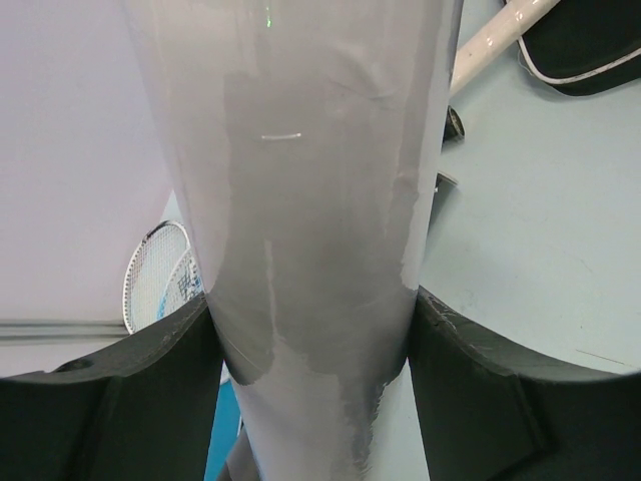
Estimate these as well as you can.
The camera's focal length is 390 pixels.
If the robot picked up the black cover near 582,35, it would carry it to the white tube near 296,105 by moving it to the left in the frame.
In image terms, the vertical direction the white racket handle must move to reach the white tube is down.
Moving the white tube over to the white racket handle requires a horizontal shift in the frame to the right.
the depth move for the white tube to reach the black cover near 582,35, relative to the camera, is farther
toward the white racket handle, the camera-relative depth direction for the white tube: farther
